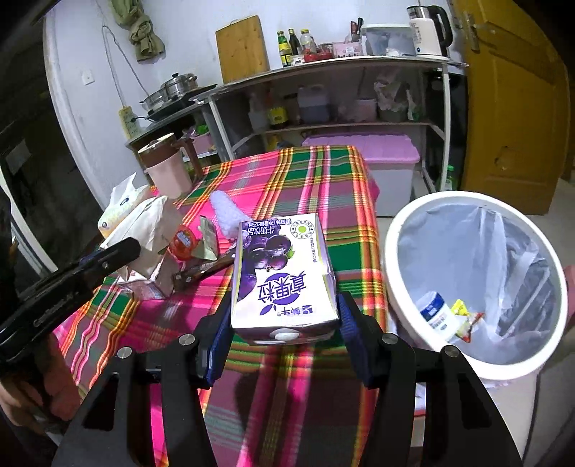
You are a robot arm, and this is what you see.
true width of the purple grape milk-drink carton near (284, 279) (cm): 5
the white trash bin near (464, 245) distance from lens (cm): 24
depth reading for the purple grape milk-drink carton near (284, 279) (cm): 11
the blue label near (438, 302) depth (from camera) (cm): 23
